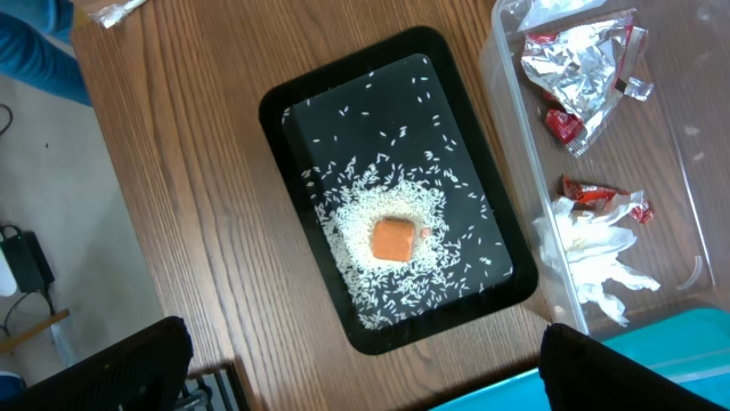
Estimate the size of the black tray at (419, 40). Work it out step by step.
Actual size ≈ 29.0 cm
Edge pixels: (343, 58), (451, 326)
Size in pixels = √((451 − 343)² + (326 − 58)²) = 289 px
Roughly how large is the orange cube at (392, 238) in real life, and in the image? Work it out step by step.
Actual size ≈ 3.7 cm
Edge pixels: (390, 259), (395, 220)
Size in pixels = √((395 − 390)² + (259 − 220)²) = 39 px
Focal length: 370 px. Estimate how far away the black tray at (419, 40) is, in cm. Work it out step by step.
Distance from the camera = focal length × actual size ÷ size in pixels = 370 × 29.0 ÷ 289 = 37.1 cm
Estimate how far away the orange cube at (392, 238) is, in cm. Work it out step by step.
Distance from the camera = focal length × actual size ÷ size in pixels = 370 × 3.7 ÷ 39 = 35.1 cm
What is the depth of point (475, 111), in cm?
37.3
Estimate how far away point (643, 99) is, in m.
0.35
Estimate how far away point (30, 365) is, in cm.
131.8
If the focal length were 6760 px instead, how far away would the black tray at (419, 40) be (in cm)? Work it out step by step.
Distance from the camera = focal length × actual size ÷ size in pixels = 6760 × 29.0 ÷ 289 = 678.3 cm
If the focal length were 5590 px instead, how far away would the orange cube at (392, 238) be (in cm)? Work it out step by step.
Distance from the camera = focal length × actual size ÷ size in pixels = 5590 × 3.7 ÷ 39 = 530.3 cm
